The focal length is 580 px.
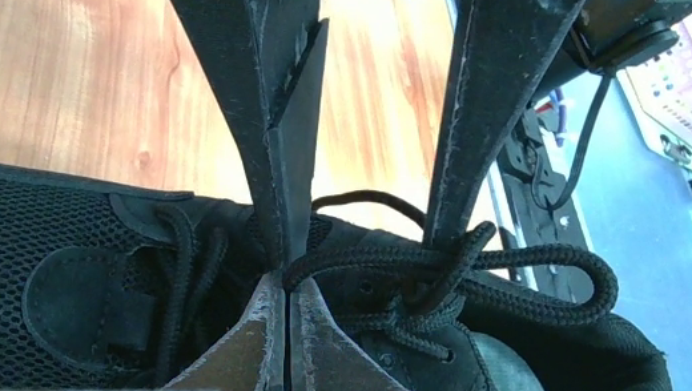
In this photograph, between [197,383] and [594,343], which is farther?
[594,343]

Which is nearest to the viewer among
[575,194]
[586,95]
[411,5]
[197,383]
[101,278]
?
[197,383]

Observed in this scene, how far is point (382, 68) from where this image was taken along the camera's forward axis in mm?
391

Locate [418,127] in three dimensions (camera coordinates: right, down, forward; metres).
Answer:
(0.047, -0.045, 0.391)

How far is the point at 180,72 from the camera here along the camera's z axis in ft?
0.87

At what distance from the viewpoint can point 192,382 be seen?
0.08 m

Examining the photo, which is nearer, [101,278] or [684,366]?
[101,278]

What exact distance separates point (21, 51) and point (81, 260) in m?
0.13

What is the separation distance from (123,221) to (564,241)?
1.327 ft

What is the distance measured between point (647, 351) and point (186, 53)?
0.742 feet

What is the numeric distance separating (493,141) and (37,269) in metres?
0.10

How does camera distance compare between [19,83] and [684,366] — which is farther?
[684,366]

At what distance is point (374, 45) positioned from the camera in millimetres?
395

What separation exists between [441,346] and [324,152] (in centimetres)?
17.8

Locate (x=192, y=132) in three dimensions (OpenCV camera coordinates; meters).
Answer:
(-0.069, -0.028, 0.253)

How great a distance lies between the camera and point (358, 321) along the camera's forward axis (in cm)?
14.4

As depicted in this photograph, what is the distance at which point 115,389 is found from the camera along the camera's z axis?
11.7 cm

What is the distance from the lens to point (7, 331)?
0.350ft

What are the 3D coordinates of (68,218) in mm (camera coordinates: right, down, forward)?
(-64, 5, 126)

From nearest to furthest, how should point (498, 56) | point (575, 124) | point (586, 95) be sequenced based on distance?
point (498, 56), point (575, 124), point (586, 95)

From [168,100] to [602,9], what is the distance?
1.033 feet

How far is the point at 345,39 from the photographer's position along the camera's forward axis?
0.38 meters

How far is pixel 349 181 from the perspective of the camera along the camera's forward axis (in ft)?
1.04
